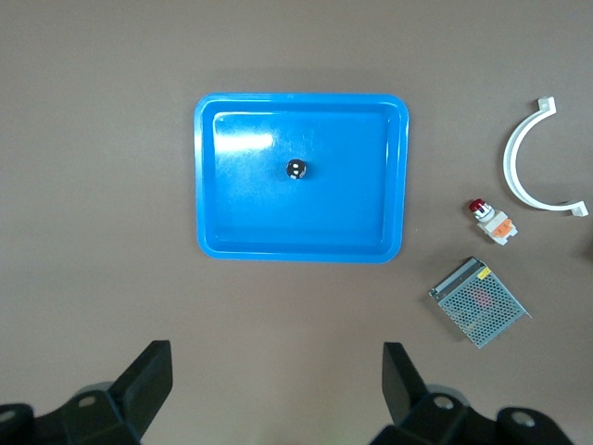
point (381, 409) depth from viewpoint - 26.0 inches
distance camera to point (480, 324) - 23.3 inches
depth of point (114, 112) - 23.2 inches
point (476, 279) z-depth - 22.6 inches
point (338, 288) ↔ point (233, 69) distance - 15.9 inches
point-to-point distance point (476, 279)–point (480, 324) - 3.2 inches
